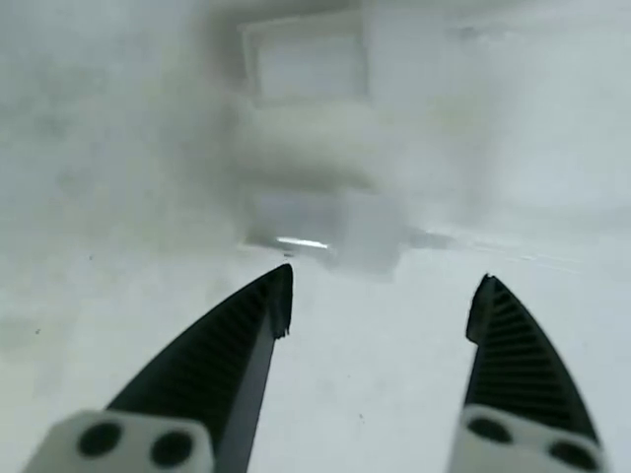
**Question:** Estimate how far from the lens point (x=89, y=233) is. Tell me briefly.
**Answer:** Roughly 13.0 centimeters.

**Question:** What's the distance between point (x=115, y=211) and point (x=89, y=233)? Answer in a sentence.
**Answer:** They're about 1.0 centimeters apart.

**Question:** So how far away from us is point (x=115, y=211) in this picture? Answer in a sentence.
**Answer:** It's about 12.8 centimeters away.

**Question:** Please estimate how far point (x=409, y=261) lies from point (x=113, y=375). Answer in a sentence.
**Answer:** It's about 10.9 centimeters.

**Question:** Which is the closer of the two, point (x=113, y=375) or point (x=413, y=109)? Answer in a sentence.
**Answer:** Pretty sure it's point (x=413, y=109).

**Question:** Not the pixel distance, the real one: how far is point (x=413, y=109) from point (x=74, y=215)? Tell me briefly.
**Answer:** Around 10.1 centimeters.

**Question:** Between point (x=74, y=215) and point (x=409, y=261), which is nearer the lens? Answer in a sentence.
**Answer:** Point (x=74, y=215) is the nearer one.

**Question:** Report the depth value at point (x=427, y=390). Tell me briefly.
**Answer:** 18.7 centimeters.

